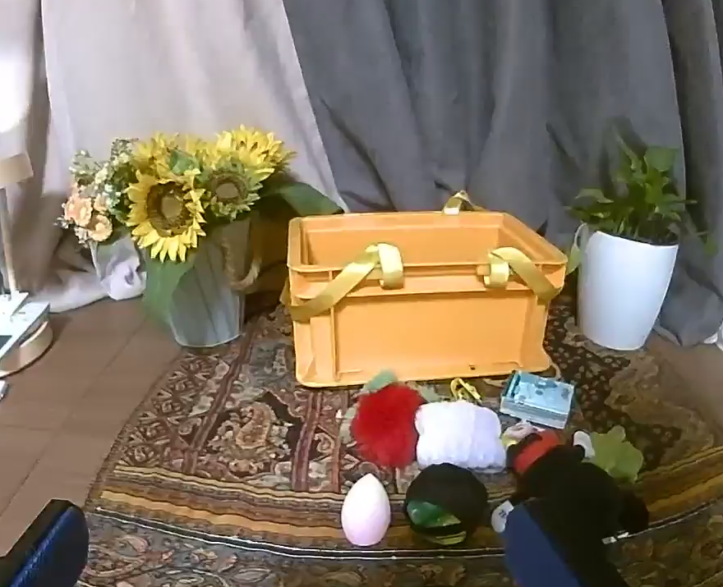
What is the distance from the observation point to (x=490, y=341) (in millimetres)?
552

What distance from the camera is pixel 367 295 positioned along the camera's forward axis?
19.57 inches

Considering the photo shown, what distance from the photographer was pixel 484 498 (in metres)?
0.34

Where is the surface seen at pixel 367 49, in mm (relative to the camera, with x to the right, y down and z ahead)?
(17, -327, 620)

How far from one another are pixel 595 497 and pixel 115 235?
53.2cm

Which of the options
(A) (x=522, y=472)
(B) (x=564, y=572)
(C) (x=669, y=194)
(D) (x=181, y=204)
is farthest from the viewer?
(C) (x=669, y=194)

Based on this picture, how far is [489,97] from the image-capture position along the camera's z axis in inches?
25.95

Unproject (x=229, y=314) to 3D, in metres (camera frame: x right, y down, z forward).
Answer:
(-0.168, 0.025, 0.631)

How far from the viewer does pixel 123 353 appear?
0.63 meters

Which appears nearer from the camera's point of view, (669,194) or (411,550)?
(411,550)

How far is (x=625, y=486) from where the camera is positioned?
0.40 metres

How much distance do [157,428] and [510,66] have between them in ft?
2.02

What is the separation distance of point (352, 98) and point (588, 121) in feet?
1.14

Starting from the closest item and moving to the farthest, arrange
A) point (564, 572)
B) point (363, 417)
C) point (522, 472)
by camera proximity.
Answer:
point (564, 572) → point (522, 472) → point (363, 417)

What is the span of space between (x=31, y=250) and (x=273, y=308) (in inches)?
17.68

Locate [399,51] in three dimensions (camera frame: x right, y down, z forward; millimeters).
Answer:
(61, -337, 643)

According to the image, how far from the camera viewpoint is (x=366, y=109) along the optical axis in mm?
674

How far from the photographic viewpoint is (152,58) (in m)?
0.63

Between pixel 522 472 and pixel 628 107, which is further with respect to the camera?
pixel 628 107

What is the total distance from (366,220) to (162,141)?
27.9cm

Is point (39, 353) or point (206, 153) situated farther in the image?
point (39, 353)

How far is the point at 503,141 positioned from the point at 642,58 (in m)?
0.25

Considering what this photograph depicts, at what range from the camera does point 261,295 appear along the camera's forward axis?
0.77 meters
